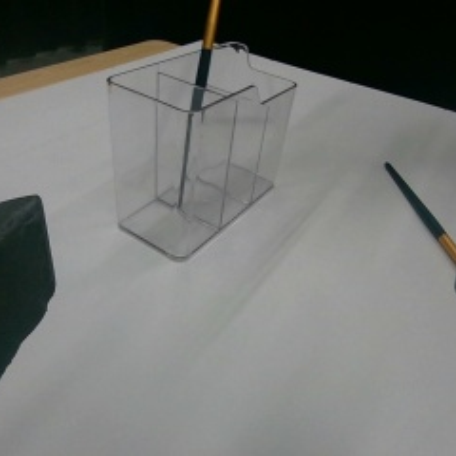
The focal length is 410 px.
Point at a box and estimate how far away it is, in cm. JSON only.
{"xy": [204, 154], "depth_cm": 22.6}
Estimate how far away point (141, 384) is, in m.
0.195
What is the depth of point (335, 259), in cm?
28.2
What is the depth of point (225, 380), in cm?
20.1
